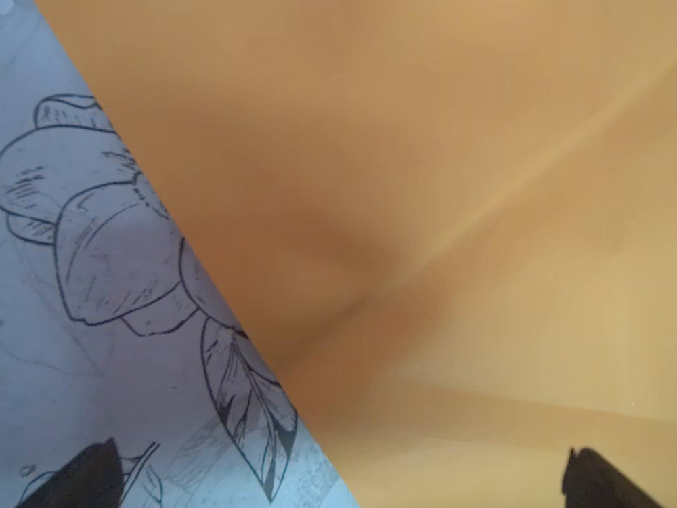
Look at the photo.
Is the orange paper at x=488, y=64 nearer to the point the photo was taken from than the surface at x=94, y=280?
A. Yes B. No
B

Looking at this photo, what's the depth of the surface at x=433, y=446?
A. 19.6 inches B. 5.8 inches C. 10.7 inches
B

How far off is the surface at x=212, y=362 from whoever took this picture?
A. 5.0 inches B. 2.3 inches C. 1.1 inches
A

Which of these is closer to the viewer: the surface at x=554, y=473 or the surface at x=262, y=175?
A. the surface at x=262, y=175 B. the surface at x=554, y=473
A

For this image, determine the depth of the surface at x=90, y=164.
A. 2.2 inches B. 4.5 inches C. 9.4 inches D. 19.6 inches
B

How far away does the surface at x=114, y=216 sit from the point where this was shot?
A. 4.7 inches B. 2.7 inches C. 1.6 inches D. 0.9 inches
A

